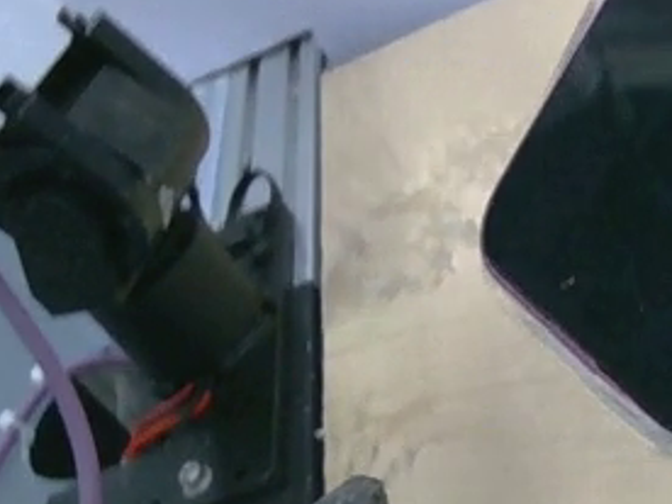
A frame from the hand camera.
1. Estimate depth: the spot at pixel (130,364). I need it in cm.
50.4 centimeters
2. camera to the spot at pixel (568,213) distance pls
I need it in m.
0.159 meters
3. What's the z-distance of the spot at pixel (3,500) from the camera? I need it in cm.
51.3 centimeters
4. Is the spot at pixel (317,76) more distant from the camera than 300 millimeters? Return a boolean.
True
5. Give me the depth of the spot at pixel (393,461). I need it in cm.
41.3 centimeters
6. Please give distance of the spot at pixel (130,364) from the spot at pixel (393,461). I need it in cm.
14.6 centimeters
